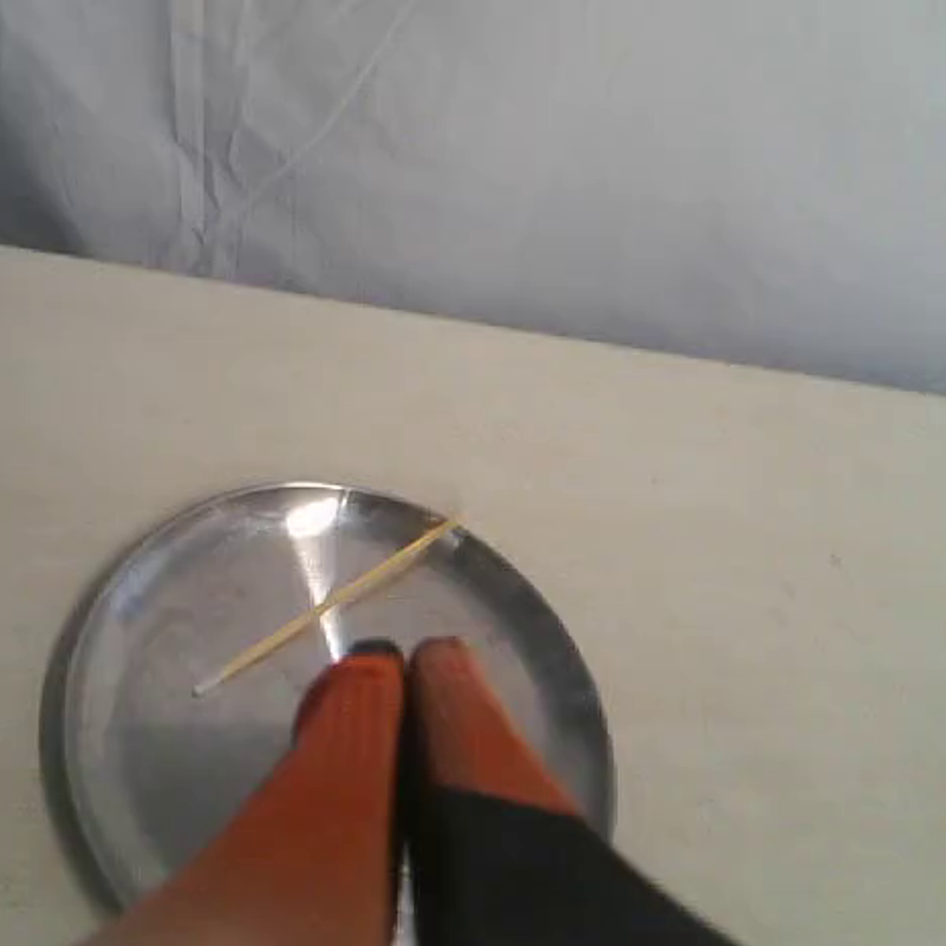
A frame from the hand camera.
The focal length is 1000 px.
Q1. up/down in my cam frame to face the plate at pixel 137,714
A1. Down.

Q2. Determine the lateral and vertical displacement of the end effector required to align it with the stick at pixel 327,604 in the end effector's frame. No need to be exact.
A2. Left 4 cm, down 19 cm.

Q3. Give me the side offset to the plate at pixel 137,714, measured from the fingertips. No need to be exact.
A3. Left 12 cm.

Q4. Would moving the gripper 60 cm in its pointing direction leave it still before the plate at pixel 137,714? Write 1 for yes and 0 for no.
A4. 0

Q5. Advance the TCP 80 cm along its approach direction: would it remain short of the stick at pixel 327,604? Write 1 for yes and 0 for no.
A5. 0

